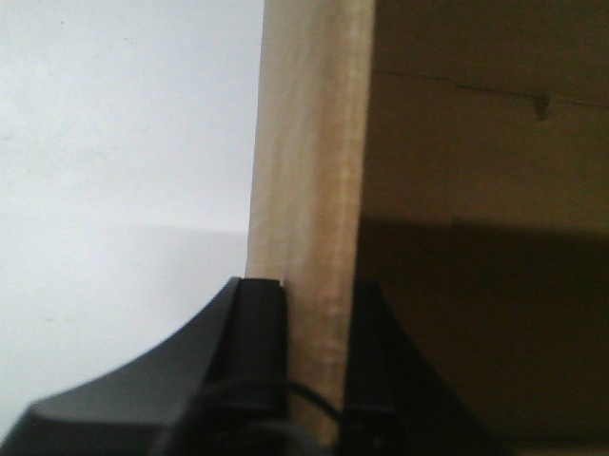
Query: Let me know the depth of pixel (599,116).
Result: Pixel (599,116) sits about 38.8 centimeters away.
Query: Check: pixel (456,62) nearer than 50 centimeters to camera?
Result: Yes
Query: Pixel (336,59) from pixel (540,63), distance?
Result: Around 31.2 centimeters, point to point.
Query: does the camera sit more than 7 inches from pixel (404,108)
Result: Yes
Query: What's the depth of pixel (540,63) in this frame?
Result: I'd estimate 33.9 centimeters.
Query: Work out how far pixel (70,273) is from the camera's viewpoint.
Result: Maybe 36.6 centimeters.
